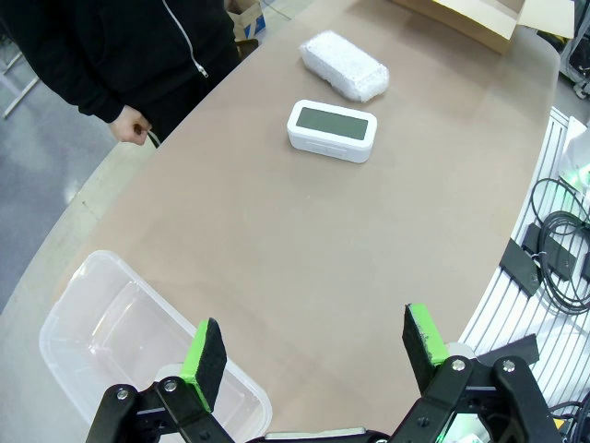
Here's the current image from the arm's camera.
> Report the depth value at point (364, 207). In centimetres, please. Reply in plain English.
It's roughly 50 centimetres from the lens.
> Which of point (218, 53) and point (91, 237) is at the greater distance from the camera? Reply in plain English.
Point (218, 53) lies farther out.
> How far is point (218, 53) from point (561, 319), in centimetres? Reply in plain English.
About 97 centimetres apart.
